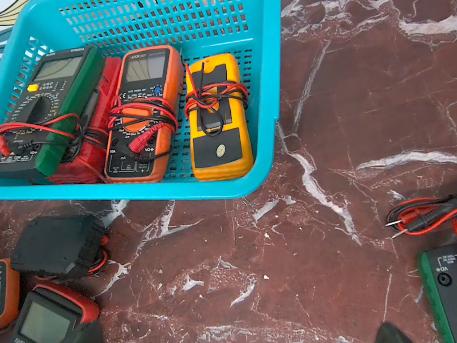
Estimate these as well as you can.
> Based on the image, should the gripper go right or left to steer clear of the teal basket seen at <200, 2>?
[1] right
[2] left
1
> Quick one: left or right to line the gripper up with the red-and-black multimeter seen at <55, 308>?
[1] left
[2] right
1
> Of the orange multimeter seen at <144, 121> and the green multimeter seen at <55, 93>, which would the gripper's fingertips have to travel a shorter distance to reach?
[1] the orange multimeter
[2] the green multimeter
1
